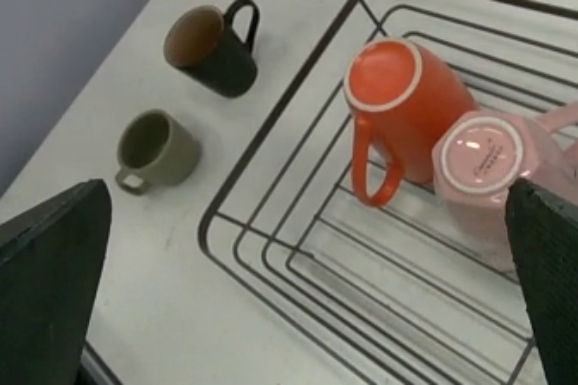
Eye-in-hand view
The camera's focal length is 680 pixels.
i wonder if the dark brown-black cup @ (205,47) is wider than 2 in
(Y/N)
Y.

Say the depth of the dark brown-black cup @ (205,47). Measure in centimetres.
Approximately 66.4 cm.

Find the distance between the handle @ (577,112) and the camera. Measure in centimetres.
Approximately 41.8 cm.

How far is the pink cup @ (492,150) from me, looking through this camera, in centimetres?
Approximately 38.0 cm.

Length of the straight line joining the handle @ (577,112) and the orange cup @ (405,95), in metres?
Approximately 0.106 m.

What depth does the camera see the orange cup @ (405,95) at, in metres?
Approximately 0.435 m.

